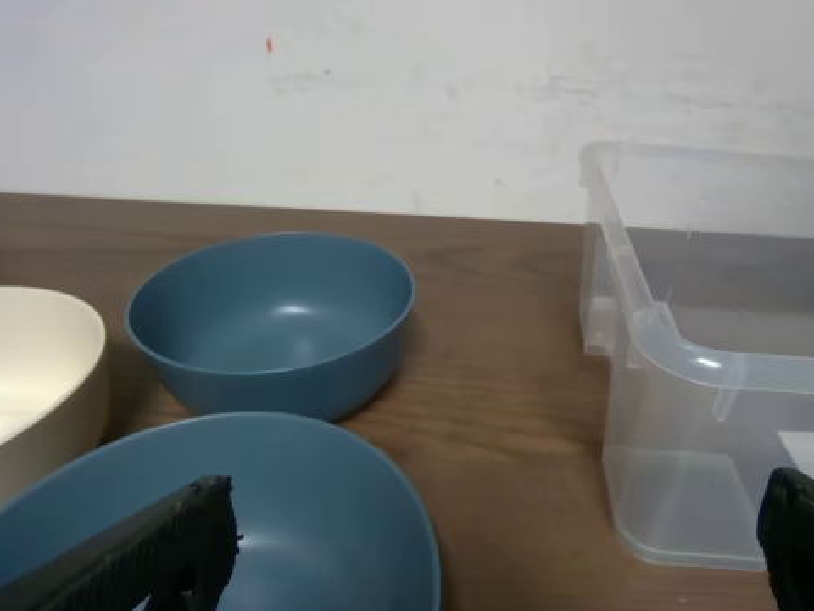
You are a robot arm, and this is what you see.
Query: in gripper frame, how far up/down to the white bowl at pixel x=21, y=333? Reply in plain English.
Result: You'd move 89 millimetres down.
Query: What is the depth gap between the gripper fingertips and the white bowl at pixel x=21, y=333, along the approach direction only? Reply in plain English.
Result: 220 millimetres or so.
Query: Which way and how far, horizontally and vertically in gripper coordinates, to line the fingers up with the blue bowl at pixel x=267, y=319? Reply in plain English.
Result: Move the gripper 161 millimetres to the left and 113 millimetres down.
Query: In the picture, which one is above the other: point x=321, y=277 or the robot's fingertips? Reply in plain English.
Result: Point x=321, y=277 appears above the robot's fingertips in the picture.
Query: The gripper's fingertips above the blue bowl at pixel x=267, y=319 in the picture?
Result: No.
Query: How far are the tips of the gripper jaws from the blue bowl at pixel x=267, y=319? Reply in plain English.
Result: Approximately 346 millimetres.
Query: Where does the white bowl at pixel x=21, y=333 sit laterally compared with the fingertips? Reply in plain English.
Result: 285 millimetres to the left.
